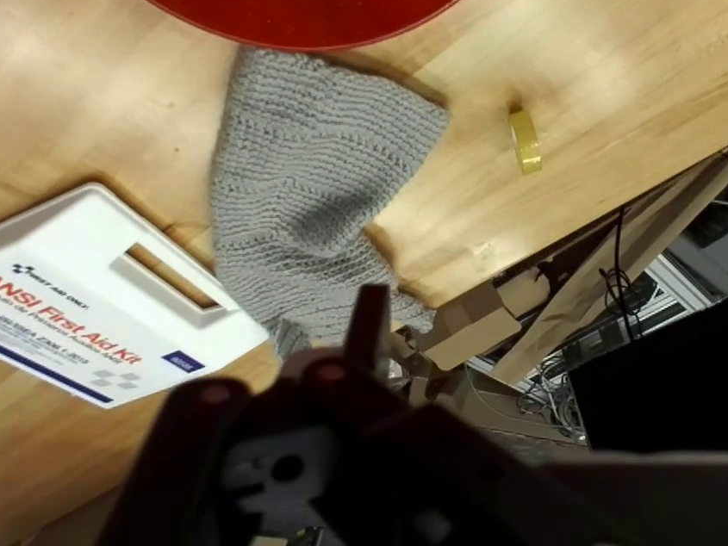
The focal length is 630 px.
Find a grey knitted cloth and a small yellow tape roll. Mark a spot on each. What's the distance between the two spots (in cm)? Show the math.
Grey knitted cloth: pixel (329, 133), depth ≈ 43.5 cm
Small yellow tape roll: pixel (525, 135), depth ≈ 43.8 cm
Difference in the image plane ≈ 13.5 cm
Depth difference = 43.8 − 43.5 = 0.3 cm
Total distance = √(difference in the image plane² + depth difference²) = √(13.5² + 0.3²) = 13.5 cm
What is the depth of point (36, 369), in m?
0.56
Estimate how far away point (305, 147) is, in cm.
43.3
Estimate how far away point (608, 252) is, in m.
1.95
